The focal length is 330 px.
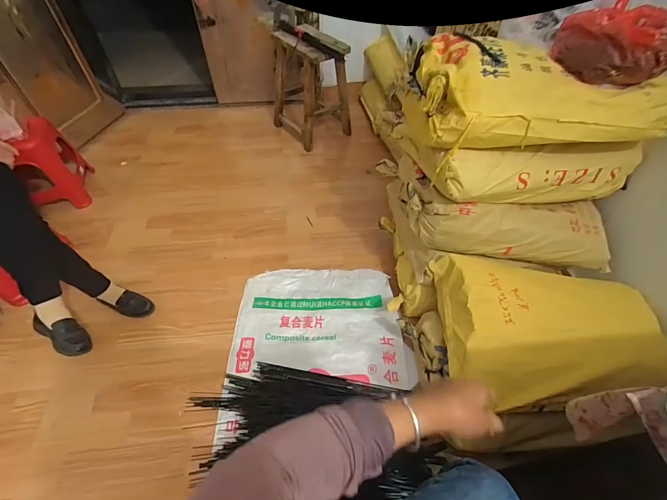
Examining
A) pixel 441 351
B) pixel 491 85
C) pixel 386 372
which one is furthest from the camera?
pixel 386 372

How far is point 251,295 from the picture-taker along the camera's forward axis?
1.388m

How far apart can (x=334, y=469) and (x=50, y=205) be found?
207.1 centimetres

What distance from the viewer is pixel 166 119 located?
7.838 feet

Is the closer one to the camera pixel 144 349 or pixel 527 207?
pixel 527 207

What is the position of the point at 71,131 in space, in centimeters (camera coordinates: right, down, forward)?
(-171.9, -77.7, 216.6)

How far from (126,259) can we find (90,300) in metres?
0.253

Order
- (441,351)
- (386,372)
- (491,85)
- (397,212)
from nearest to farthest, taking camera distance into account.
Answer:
(491,85)
(441,351)
(386,372)
(397,212)

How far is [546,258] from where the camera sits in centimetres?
117.6

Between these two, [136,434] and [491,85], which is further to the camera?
[136,434]

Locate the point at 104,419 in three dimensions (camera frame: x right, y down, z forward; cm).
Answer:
(-76.4, 56.3, 107.8)

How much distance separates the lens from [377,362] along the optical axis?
48.50 inches

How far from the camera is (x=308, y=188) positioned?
6.393ft

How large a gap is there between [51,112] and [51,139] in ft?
2.311

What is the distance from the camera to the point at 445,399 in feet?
1.375

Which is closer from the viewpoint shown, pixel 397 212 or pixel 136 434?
pixel 136 434

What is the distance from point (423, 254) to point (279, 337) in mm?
626

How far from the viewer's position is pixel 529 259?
1168mm

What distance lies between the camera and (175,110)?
8.078 feet

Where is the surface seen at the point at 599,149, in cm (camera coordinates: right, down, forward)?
(77.4, -29.1, 99.7)

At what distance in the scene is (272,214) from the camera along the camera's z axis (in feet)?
5.602

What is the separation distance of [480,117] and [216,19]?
2.335 metres

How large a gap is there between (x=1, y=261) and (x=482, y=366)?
4.658 ft
